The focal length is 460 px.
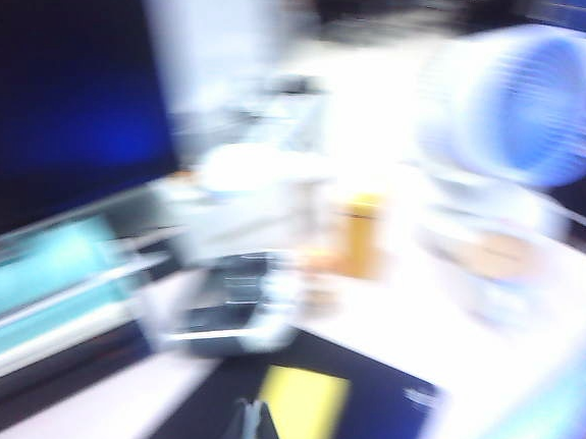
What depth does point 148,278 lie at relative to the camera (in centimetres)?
73.1

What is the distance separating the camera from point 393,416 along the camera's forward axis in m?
0.506

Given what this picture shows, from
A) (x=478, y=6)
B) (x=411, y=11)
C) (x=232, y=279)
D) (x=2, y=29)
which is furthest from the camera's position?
(x=411, y=11)

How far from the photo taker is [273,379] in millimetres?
556

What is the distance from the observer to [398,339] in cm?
59.6

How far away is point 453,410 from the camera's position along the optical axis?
0.509 meters

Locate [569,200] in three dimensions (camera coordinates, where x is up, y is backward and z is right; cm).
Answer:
(7.7, -184.6, 110.1)

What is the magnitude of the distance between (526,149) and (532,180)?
1.70 inches

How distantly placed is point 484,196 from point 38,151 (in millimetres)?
607

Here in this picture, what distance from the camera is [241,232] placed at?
72.0cm

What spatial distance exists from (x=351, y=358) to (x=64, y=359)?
1.126 ft

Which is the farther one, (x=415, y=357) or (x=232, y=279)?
(x=232, y=279)

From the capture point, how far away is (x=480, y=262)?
58.7 centimetres

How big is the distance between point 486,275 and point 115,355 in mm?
468

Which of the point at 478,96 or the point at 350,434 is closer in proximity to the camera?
the point at 350,434

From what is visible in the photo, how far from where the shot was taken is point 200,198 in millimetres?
666

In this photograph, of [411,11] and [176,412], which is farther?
[411,11]

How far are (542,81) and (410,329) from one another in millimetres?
360

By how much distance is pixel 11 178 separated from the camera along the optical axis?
515 mm

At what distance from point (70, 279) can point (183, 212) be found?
17.2 cm

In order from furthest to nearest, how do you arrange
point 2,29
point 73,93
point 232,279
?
point 232,279 → point 73,93 → point 2,29

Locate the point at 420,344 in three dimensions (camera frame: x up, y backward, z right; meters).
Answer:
(-0.159, -0.585, 0.162)

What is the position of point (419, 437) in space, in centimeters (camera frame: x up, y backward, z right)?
(-22.9, -48.4, 13.3)
